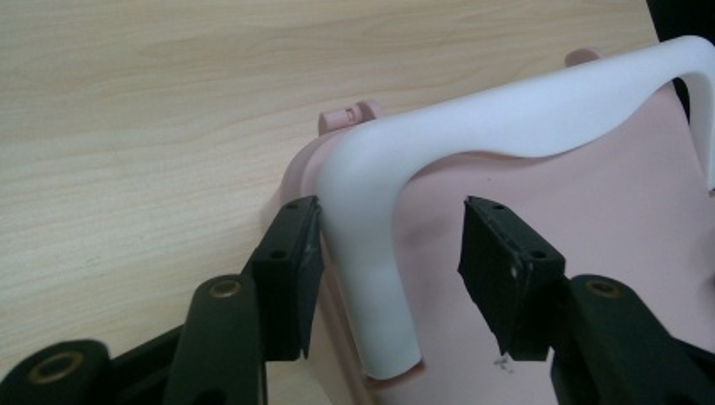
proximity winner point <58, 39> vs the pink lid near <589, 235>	pink lid near <589, 235>
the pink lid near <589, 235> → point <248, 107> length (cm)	22.1
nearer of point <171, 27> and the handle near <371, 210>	handle near <371, 210>
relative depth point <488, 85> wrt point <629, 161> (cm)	17.6
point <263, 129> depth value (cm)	26.3
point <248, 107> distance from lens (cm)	26.1
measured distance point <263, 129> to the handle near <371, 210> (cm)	19.0
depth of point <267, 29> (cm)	27.2
